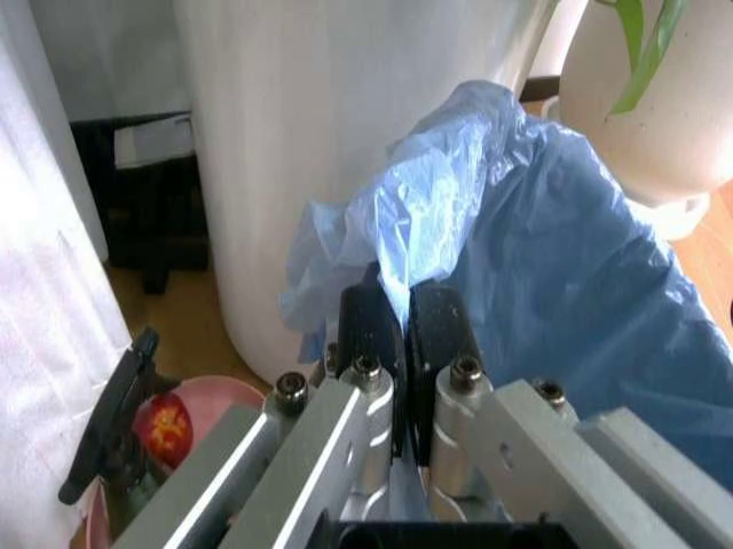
Q: I'd like the distance from the camera to the blue bag at pixel x=551, y=262. Give it in millimetres.
A: Roughly 219 mm.
Q: The blue bag at pixel x=551, y=262 is how far from the point at x=120, y=340 in millimetres?
A: Roughly 408 mm.
Q: Identify the one closer to the camera: the point at x=706, y=39 or the point at x=402, y=30.
A: The point at x=402, y=30.
Q: Estimate the distance between the camera and the point at x=120, y=340. Give it in millimetres.
A: Roughly 389 mm.
Q: Could you estimate how far the point at x=93, y=124 is from the camera in millimetres?
A: Roughly 653 mm.
Q: Please give distance of the point at x=402, y=30 from the point at x=706, y=39. Give it in millimetres.
A: Roughly 645 mm.
Q: Tell me which of the point at x=371, y=235 and the point at x=186, y=239 sits nearer to the lens.
A: The point at x=371, y=235.
Q: Compute the depth of the point at x=293, y=157 in camera coordinates. Give it in millimetres.
A: Roughly 312 mm.
